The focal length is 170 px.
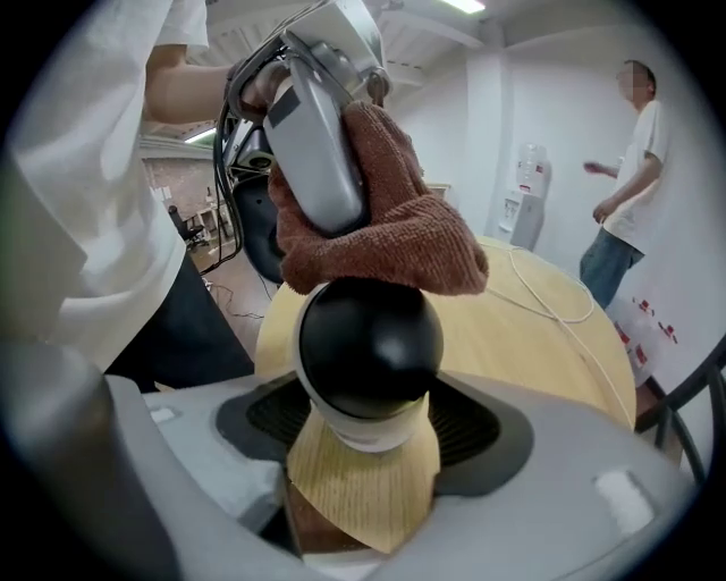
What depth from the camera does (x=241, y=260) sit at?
220.5 cm

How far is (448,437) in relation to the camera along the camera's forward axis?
0.251ft

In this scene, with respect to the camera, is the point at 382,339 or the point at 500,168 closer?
the point at 382,339

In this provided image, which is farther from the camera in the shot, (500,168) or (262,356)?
(500,168)

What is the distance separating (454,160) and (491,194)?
36.05 inches

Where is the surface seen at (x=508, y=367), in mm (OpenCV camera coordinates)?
(129, 74, 122)

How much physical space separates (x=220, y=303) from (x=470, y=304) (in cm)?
204.5

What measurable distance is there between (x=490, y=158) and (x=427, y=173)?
4.588 ft

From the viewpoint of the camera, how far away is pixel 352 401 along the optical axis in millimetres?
75

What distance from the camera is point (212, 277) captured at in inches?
73.97

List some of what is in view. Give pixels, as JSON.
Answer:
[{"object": "person", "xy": [630, 170]}, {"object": "brown cloth", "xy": [391, 233]}]

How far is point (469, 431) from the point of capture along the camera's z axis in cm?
6.2

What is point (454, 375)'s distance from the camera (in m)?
0.087

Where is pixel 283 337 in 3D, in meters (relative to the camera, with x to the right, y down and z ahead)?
(-0.092, 0.056, 0.173)

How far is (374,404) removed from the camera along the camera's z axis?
75 mm

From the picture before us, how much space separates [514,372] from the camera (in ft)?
0.382

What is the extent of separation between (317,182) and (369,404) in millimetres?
102

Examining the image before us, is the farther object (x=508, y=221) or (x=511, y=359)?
(x=508, y=221)
